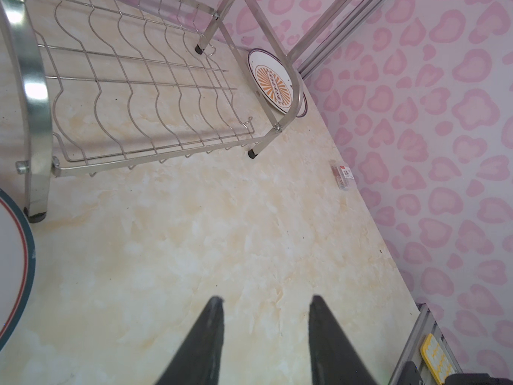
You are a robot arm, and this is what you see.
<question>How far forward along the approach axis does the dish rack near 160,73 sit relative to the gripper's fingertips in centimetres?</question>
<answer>37.1 cm</answer>
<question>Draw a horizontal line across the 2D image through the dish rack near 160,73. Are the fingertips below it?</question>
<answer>yes</answer>
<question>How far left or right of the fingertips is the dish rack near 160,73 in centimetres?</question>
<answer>16.5 cm left</answer>
